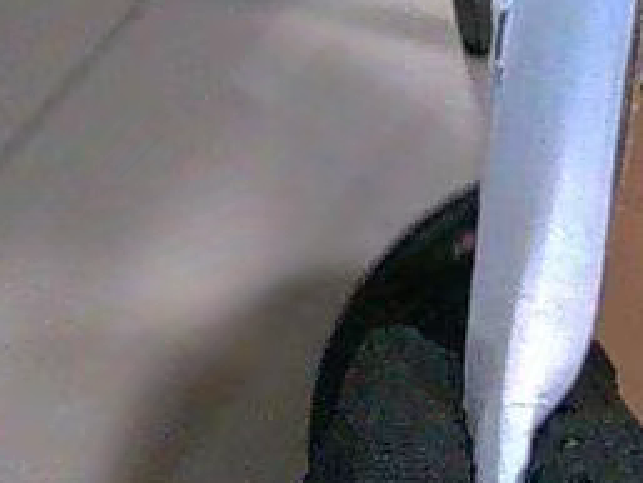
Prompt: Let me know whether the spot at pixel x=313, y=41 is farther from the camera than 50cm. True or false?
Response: true

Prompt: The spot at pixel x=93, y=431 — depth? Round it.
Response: The distance between the lens and the spot at pixel x=93, y=431 is 72cm.

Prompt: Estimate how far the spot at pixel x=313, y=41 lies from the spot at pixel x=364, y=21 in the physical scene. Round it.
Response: Between the spot at pixel x=364, y=21 and the spot at pixel x=313, y=41, the distance is 4cm.

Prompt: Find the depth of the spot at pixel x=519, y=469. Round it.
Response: In camera coordinates, the spot at pixel x=519, y=469 has a depth of 7cm.

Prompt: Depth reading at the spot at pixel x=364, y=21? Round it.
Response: Measured from the camera, the spot at pixel x=364, y=21 is 80cm away.

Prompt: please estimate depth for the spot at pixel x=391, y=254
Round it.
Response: The spot at pixel x=391, y=254 lies at roughly 45cm from the camera.

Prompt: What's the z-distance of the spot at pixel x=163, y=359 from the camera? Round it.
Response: The spot at pixel x=163, y=359 has a depth from the camera of 73cm.

